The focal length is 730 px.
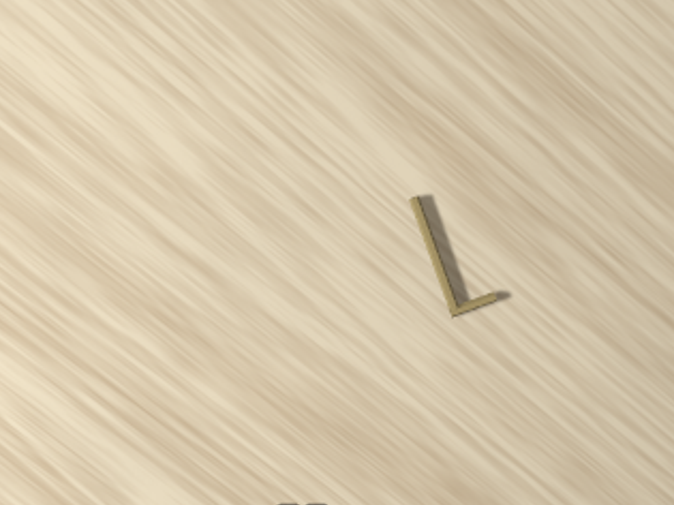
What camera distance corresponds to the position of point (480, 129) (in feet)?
0.825

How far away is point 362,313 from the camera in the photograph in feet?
0.856

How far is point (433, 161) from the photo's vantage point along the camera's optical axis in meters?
0.253

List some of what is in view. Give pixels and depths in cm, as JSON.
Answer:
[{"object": "hex key", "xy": [439, 266], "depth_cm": 25.4}]

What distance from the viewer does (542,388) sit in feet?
0.858

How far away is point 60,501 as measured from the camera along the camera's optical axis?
0.274 m

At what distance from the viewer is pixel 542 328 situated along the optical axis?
25.9 centimetres

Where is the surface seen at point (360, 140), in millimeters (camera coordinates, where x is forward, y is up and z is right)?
(254, 39, 8)

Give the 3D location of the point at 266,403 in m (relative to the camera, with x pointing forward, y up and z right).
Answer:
(0.266, -0.055, -0.026)

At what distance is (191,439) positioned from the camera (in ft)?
0.883

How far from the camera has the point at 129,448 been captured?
0.887 feet
